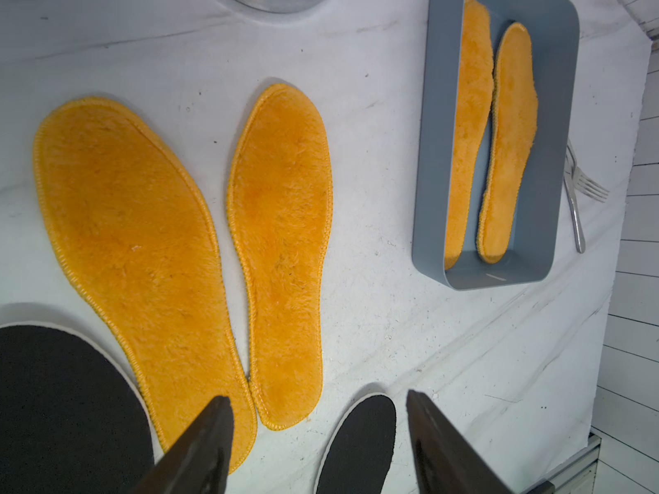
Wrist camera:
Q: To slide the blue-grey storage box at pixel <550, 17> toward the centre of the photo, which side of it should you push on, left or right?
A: right
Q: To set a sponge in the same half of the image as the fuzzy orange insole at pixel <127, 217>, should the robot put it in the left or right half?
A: left
